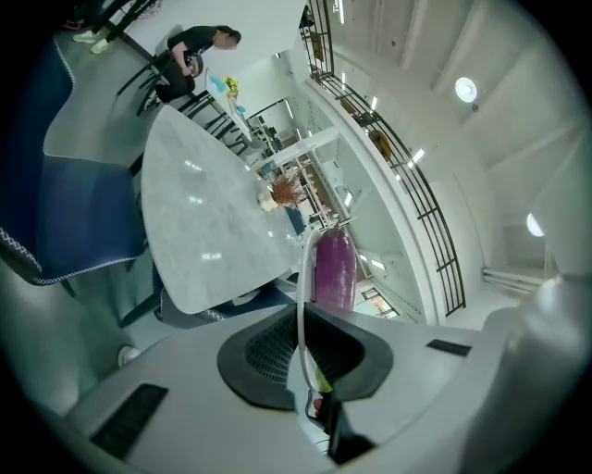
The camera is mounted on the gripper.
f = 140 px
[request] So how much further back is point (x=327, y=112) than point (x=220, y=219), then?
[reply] 2.50 m
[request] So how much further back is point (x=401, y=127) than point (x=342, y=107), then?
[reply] 1.03 m
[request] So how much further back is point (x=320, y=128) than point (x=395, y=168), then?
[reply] 1.54 m
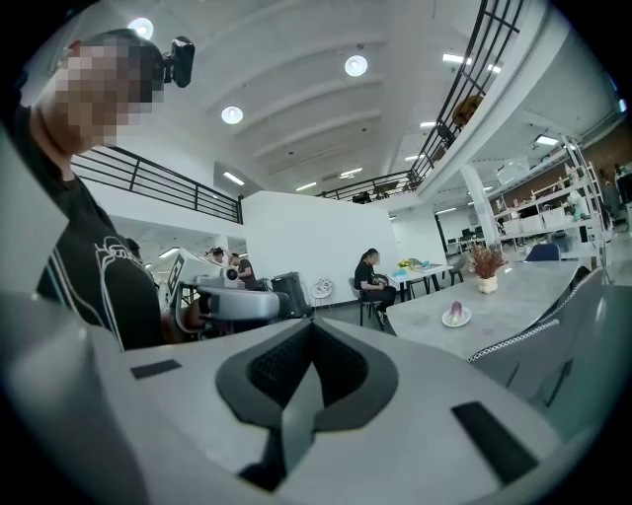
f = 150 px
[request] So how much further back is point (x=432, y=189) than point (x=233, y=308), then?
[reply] 3.51 m
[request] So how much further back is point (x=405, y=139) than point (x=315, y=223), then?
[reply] 0.98 m
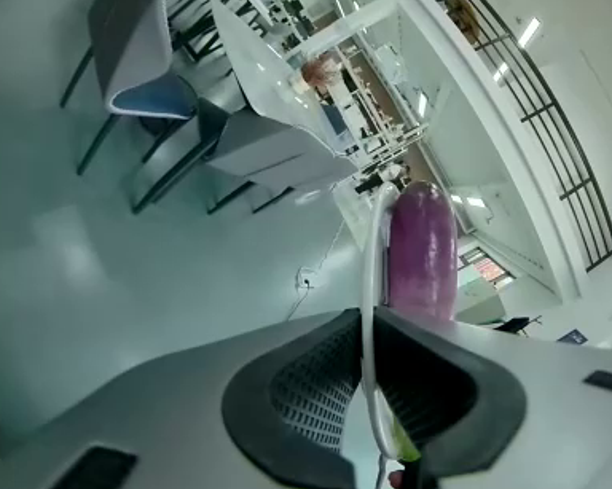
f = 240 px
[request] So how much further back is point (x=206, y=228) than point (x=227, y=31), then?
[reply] 0.67 m
